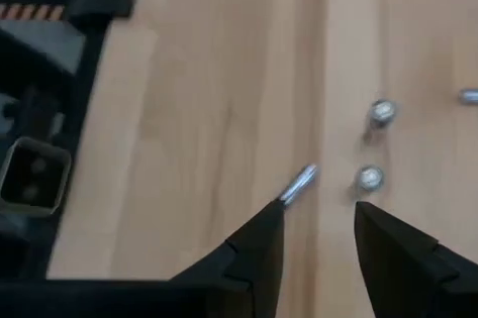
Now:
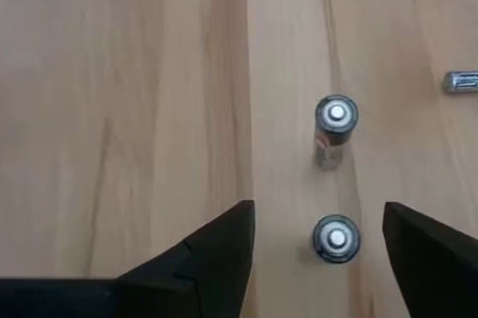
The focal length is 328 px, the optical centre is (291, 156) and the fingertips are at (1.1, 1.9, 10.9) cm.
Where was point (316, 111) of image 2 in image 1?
[370, 107]
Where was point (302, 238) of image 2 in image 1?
[350, 181]
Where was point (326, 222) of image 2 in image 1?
[365, 169]
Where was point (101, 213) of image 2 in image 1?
[224, 166]
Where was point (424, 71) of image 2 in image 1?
[447, 86]
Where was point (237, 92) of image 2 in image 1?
[317, 87]
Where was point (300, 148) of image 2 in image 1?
[355, 128]
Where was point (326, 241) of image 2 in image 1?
[367, 177]
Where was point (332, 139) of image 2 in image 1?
[378, 125]
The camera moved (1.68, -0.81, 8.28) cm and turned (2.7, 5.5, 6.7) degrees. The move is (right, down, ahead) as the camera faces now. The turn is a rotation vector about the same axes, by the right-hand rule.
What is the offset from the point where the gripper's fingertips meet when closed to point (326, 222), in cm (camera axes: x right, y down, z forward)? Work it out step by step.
Same point in image 1: (365, 169)
Lens distortion: small
With the camera's turn undone = (365, 169) rotated by (-2.7, -5.5, -6.7) degrees = (335, 177)
Shift in y = 177 − 222 = -45 px
Pixels from centre = 177 − 156 = 21 px
Depth = (focal length × move down − pixels from centre × move ahead) ÷ shift = (328 × (-0.81) − 21 × 8.28) ÷ (-45) = (-265.68 − 173.88) ÷ (-45) = -439.56 ÷ (-45) = 9.8 cm
Right of the camera = (x − centre x) × depth ÷ focal length = (326 − 291) × 9.8 ÷ 328 = 1.0 cm
Down from the camera = (y − centre y) × depth ÷ focal length = (222 − 156) × 9.8 ÷ 328 = 2.0 cm
From the fingertips = (right, down, depth) − fingertips = (1.0, 2.0, 9.8) − (1.1, 1.9, 10.9) = (-0.1, 0.1, -1.1) cm
Is that point where the fingertips would close? yes
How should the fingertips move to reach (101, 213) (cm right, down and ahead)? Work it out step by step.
Same point in image 1: (224, 166)
Lens distortion: small
With the camera's turn undone = (224, 166) rotated by (-2.7, -5.5, -6.7) degrees = (193, 192)
Shift in x = 193 − 101 = 92 px
Pixels from centre = 193 − 291 = -98 px
Depth = (focal length × move right − pixels from centre × move ahead) ÷ shift = (328 × 1.68 − (-98) × 8.28) ÷ 92 = (551.04 − (-811.44)) ÷ 92 = 1362.48 ÷ 92 = 14.8 cm
Right of the camera = (x − centre x) × depth ÷ focal length = (101 − 291) × 14.8 ÷ 328 = -8.6 cm
Down from the camera = (y − centre y) × depth ÷ focal length = (213 − 156) × 14.8 ÷ 328 = 2.6 cm
From the fingertips = (right, down, depth) − fingertips = (-8.6, 2.6, 14.8) − (1.1, 1.9, 10.9) = (-9.7, 0.7, 3.9) cm
Is that point where the fingertips would close? no
